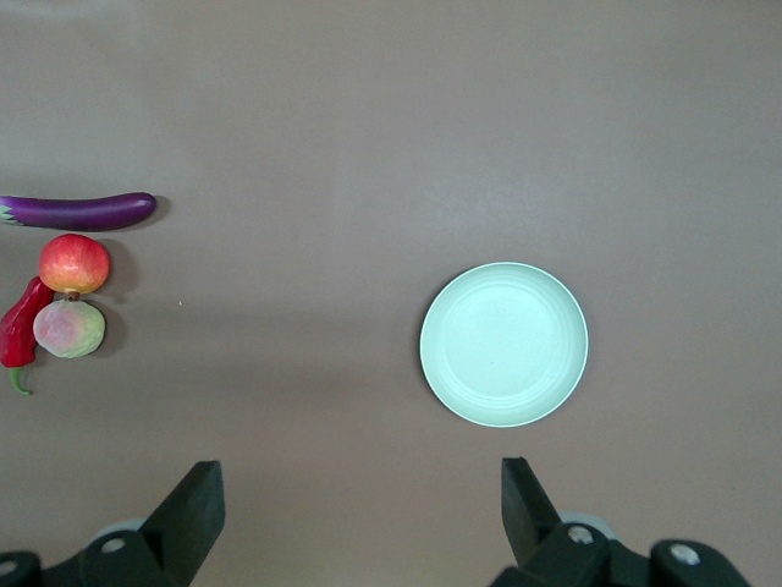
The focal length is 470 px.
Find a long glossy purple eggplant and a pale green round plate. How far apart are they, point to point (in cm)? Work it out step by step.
Long glossy purple eggplant: pixel (113, 213), depth: about 61.8 cm
Pale green round plate: pixel (504, 333), depth: about 64.5 cm
Gap across the image: about 54.4 cm
Depth gap = 64.5 - 61.8 = 2.7 cm
Straight-line distance = sqrt(gap across the image^2 + depth gap^2) = sqrt(54.4^2 + 2.7^2) = 54.5 cm
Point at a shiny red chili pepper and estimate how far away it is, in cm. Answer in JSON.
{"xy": [17, 339], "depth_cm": 61.7}
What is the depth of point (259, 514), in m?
0.686
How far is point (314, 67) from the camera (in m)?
0.625
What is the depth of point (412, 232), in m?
0.643
